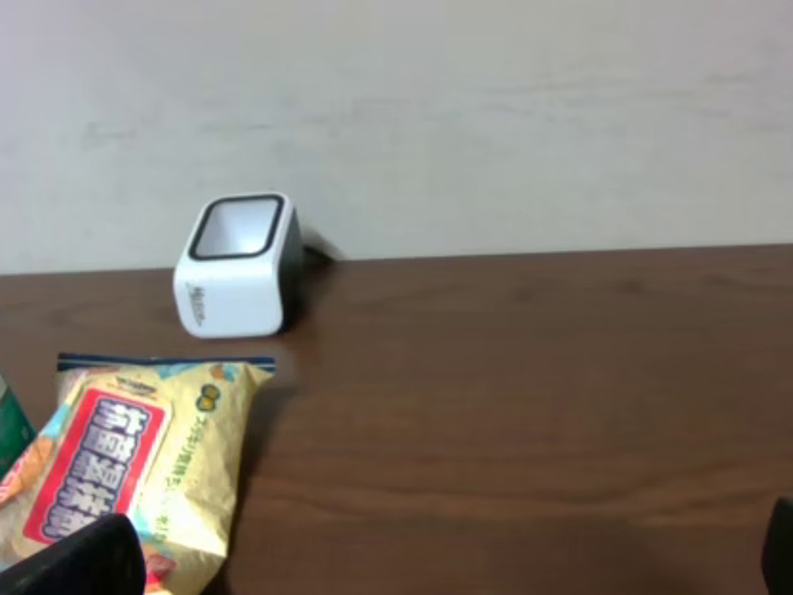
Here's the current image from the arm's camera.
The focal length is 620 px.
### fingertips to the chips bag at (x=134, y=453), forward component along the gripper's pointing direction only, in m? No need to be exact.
0.20 m or so.

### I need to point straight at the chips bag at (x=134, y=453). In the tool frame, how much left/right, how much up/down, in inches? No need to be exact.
Move the gripper 6 in left and 5 in down.

